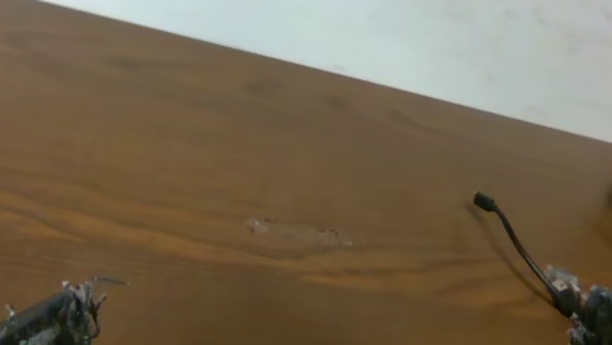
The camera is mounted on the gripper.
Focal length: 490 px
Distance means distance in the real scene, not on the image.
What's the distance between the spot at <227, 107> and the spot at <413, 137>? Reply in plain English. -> Around 0.205m, point to point.
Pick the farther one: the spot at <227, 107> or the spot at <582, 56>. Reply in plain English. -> The spot at <582, 56>, it's more distant.
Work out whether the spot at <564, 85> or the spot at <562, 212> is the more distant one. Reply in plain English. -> The spot at <564, 85> is further away.
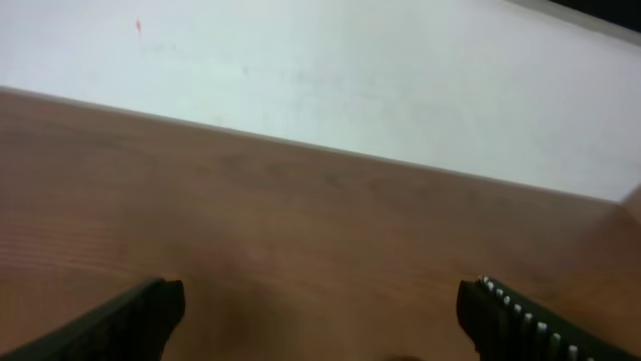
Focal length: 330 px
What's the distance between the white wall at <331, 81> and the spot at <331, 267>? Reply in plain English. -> Around 0.345m, point to point.
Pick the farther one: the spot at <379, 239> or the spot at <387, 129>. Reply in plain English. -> The spot at <387, 129>, it's more distant.
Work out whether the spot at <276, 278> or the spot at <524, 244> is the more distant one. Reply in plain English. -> The spot at <524, 244> is further away.
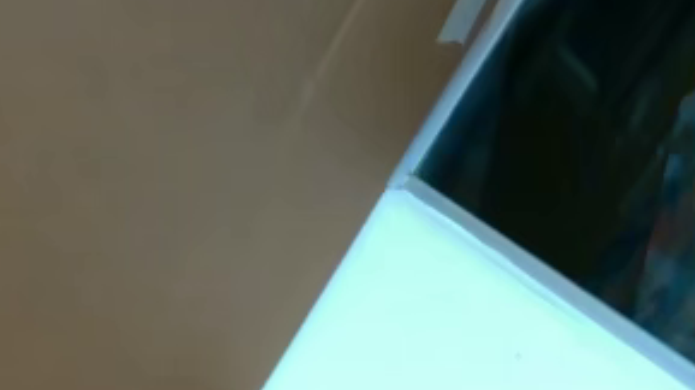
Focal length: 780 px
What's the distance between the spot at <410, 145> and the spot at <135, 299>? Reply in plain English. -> Around 0.385m, point to point.
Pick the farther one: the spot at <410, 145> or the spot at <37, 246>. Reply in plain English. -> The spot at <410, 145>, it's more distant.
